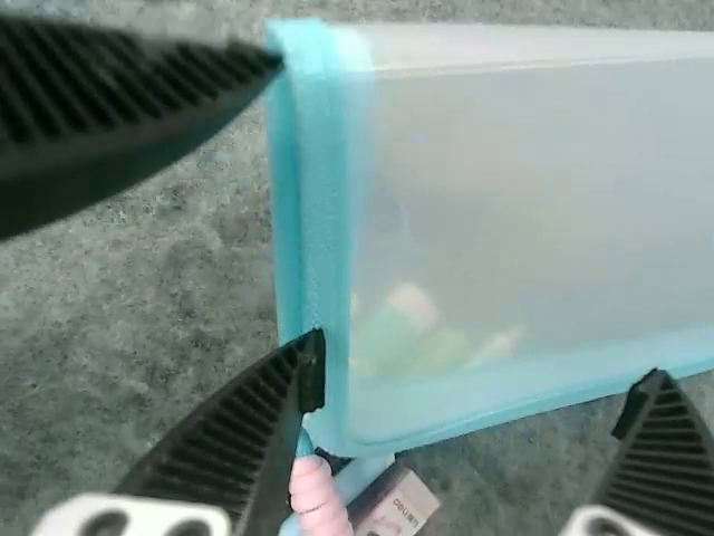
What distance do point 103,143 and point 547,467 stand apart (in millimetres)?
187

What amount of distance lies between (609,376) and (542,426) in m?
0.035

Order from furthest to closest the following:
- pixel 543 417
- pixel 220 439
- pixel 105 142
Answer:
1. pixel 543 417
2. pixel 220 439
3. pixel 105 142

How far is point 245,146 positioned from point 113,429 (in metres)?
0.117

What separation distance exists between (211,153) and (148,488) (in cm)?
15.4

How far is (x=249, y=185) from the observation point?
0.204 metres

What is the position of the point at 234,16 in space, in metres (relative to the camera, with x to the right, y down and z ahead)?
(-0.056, -0.106, 0.211)

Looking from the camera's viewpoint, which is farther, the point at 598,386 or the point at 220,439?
the point at 598,386

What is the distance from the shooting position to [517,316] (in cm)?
19.3

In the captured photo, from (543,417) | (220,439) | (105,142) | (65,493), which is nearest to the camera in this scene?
(105,142)

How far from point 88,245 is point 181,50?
13.6 cm

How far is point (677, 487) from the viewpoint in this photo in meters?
0.081

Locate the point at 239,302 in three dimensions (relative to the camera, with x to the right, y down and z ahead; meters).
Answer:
(-0.050, 0.013, 0.195)

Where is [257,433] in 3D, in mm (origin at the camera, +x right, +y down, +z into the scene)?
(-21, 31, 95)

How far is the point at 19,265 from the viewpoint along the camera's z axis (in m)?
0.189

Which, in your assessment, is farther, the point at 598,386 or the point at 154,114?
the point at 598,386

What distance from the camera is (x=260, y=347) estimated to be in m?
0.191

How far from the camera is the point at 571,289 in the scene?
0.197 meters

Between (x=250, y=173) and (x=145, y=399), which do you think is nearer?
(x=145, y=399)

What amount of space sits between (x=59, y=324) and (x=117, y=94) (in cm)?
14.4

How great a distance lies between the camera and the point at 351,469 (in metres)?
0.184

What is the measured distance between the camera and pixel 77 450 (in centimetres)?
17.6

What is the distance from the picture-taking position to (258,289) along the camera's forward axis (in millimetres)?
197
